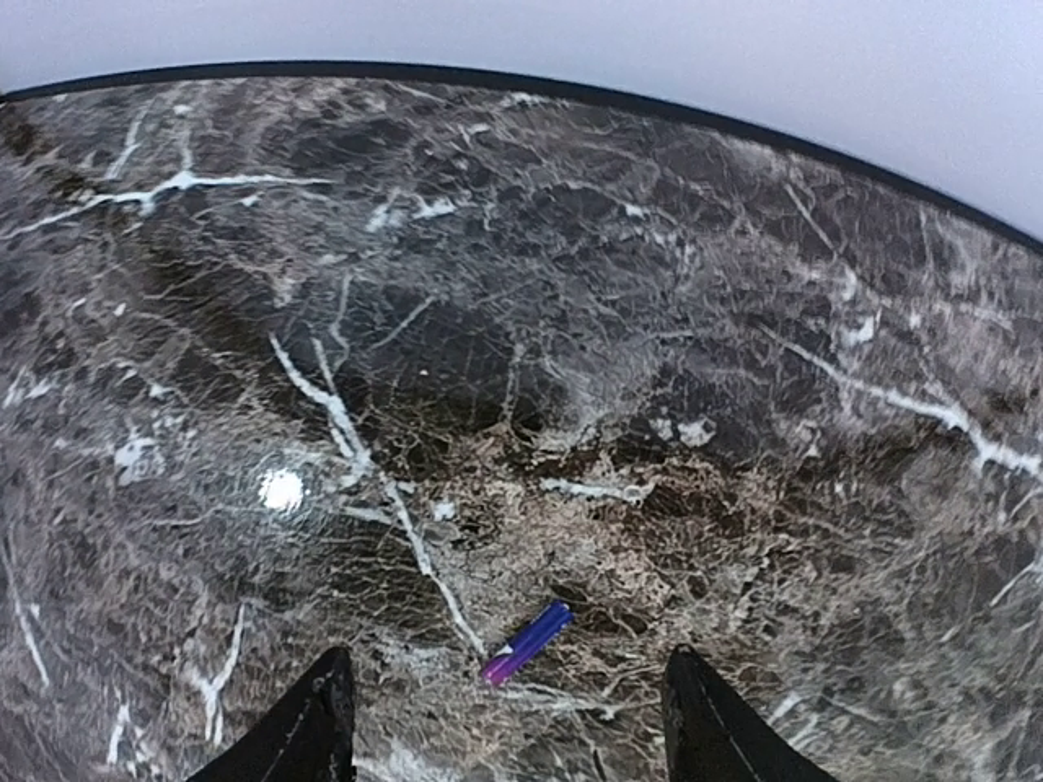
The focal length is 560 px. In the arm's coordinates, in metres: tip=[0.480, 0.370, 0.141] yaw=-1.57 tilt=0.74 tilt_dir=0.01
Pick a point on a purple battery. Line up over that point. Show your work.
Purple battery: at (538, 634)
Spot straight below the gripper: (514, 613)
Offset right in the image: about 0.009 m
Offset up in the image: about -0.007 m
Image right, in the arm's axes = (cos(yaw), sin(yaw)) = (cos(-1.57), sin(-1.57)) = (0.001, -1.000)
Image up, in the arm's axes = (-sin(yaw), cos(yaw)) = (1.000, 0.001)
Move = offset right * image right + offset up * image up = 0.009 * (0.001, -1.000) + (-0.007) * (1.000, 0.001) = (-0.007, -0.009) m
New position = tip + move = (0.480, 0.370) + (-0.007, -0.009) = (0.473, 0.361) m
Length of the move = sqrt((-0.007)^2 + (-0.009)^2) = 0.011 m
Lined up already (within 0.02 m)? 0.011 < 0.02, so yes
